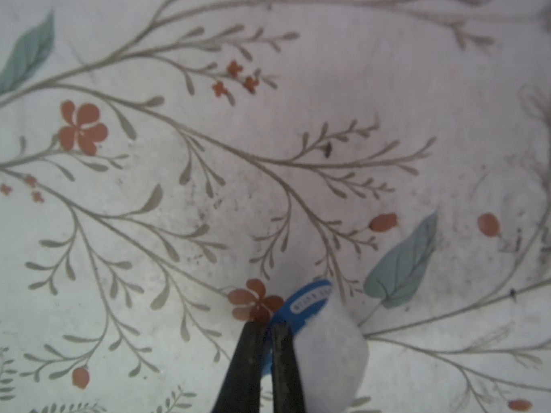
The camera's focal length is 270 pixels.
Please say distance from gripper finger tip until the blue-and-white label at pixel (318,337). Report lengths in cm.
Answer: 1.8 cm
